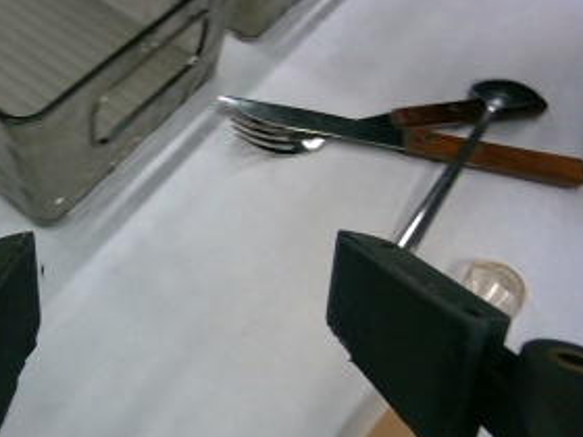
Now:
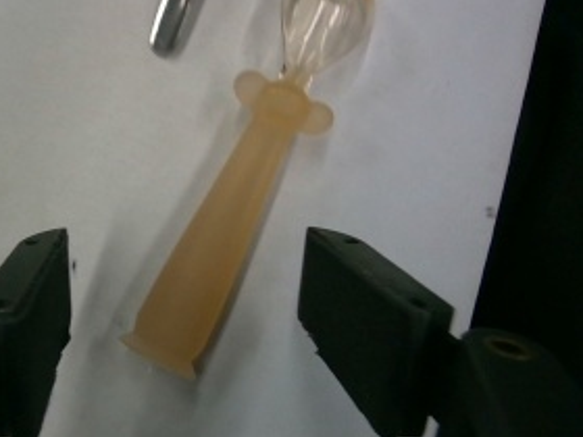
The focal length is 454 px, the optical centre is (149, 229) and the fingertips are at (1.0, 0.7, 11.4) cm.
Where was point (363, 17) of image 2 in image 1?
[520, 303]
